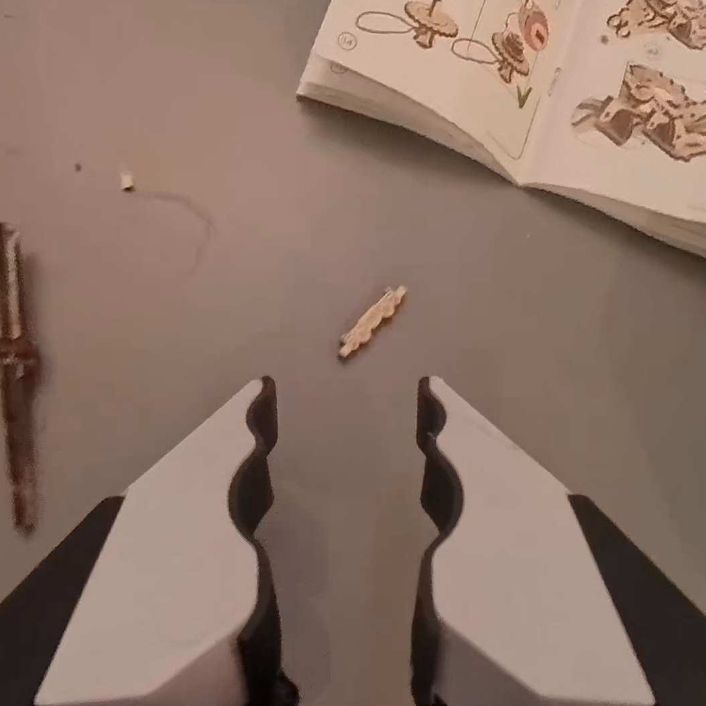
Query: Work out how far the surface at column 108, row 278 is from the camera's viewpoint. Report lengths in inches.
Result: 7.3 inches
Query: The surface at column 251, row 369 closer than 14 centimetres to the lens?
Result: No
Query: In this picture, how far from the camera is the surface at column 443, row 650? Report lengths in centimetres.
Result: 6.6 centimetres
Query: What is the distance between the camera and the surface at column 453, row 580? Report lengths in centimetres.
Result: 7.3 centimetres
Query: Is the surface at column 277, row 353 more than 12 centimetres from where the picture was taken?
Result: Yes
